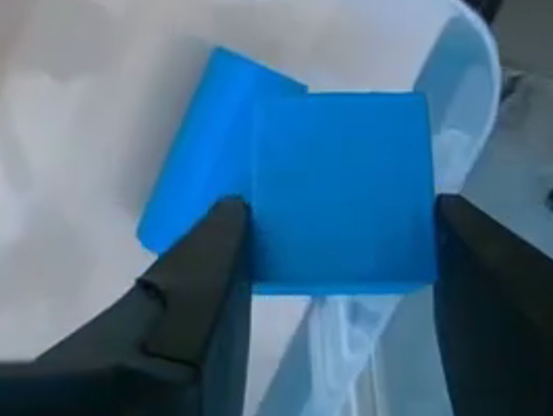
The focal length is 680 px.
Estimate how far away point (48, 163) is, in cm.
20.9
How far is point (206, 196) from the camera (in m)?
0.20
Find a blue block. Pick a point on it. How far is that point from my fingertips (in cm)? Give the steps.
Where the fingertips would meet: at (341, 234), depth ≈ 11.0 cm
Blue block: at (333, 184), depth ≈ 10.6 cm
Ahead = object depth - fingertip depth = 10.6 - 11.0 = -0.4 cm
Right of the fingertips ≈ -0.1 cm
Down from the fingertips ≈ -0.8 cm
Distance = √(ahead² + right² + down²) = √((-0.4)² + (-0.1)² + (-0.8)²) = 0.9 cm
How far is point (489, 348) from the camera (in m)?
0.08
